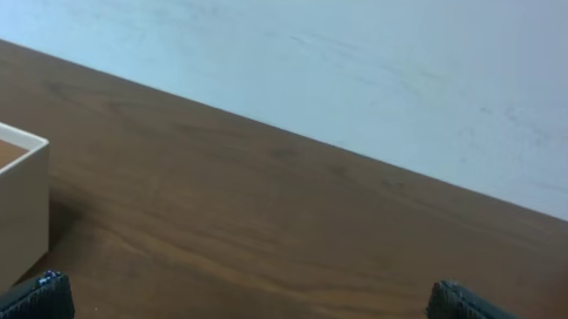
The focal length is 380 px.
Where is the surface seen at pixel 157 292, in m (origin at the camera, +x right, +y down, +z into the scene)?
(-0.097, 0.102, 0.282)

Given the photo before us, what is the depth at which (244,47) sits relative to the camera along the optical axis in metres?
0.57

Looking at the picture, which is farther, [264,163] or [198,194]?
[264,163]

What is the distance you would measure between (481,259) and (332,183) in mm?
198

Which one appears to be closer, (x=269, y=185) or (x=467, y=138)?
(x=269, y=185)

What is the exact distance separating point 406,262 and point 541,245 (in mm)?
260

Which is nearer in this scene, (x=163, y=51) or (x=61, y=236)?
(x=61, y=236)

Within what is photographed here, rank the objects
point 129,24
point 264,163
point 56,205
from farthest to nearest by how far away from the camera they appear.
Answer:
point 129,24, point 264,163, point 56,205

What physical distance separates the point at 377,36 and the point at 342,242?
301mm

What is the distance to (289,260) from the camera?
364 mm

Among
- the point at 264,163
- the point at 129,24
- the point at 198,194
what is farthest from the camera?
the point at 129,24

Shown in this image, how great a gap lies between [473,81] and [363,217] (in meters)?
0.27

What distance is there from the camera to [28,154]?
0.716ft

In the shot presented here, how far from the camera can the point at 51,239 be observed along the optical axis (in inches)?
11.37

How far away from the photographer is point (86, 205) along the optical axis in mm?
334

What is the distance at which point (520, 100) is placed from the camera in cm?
58.0

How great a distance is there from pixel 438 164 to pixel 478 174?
0.07m

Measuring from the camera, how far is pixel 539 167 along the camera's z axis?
2.046 feet

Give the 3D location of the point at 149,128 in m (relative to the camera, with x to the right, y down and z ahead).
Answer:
(-0.178, -0.041, 0.491)

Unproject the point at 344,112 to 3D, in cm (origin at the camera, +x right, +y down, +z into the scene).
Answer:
(9.2, -7.3, 60.3)

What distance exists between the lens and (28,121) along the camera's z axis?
41.5 centimetres

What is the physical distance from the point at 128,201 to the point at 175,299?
0.404ft

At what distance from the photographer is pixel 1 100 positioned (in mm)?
434
